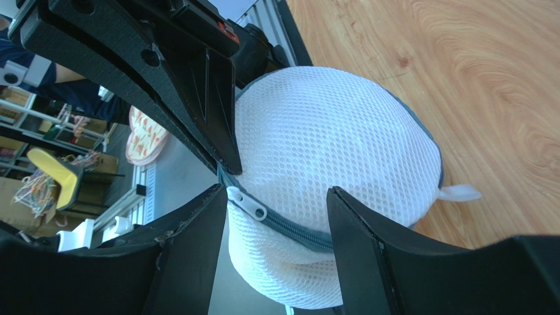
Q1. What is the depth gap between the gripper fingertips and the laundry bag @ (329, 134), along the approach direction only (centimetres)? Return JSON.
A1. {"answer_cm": 4.2}

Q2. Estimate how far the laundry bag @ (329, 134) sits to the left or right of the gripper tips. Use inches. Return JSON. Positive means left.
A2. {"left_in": -1.3}

